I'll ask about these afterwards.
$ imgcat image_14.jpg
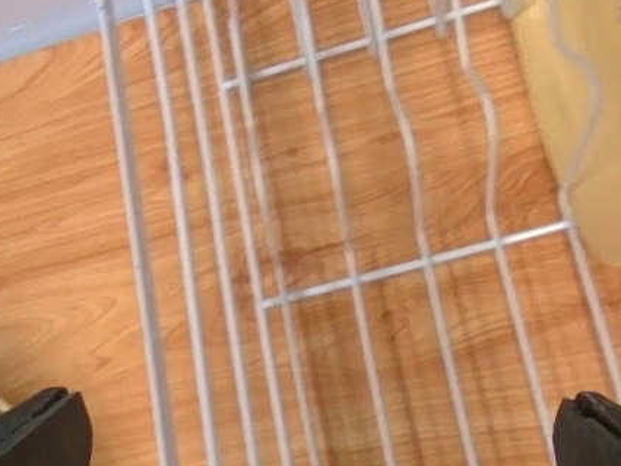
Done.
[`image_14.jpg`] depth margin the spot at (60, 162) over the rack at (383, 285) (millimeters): 61
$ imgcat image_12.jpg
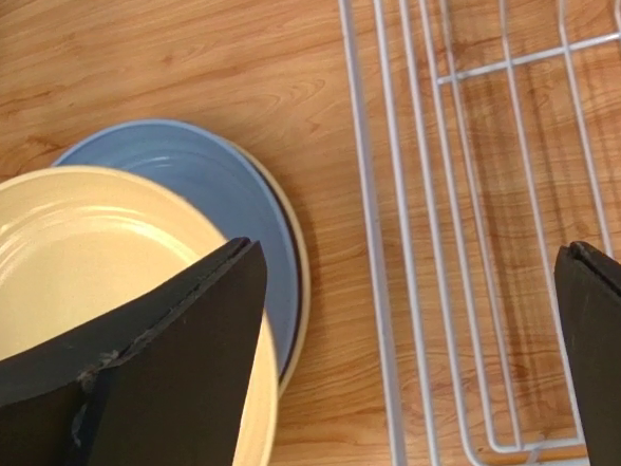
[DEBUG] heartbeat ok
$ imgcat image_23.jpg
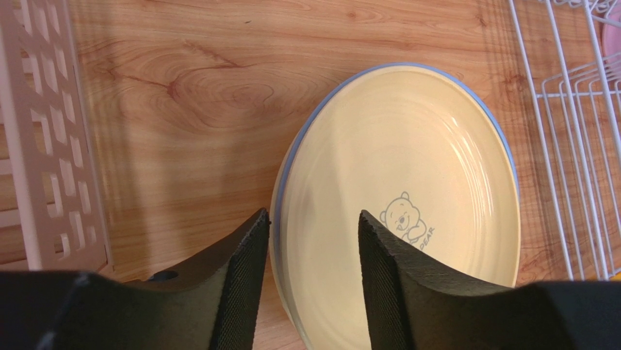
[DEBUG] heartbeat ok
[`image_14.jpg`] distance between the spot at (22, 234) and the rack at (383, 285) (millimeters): 180
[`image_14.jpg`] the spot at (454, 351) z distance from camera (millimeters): 388
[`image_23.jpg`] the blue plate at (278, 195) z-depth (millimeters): 157
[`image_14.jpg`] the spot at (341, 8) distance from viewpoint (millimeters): 453
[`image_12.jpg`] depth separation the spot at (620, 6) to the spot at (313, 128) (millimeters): 84
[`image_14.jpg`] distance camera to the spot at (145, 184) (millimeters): 451
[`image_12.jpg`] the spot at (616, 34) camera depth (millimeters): 326
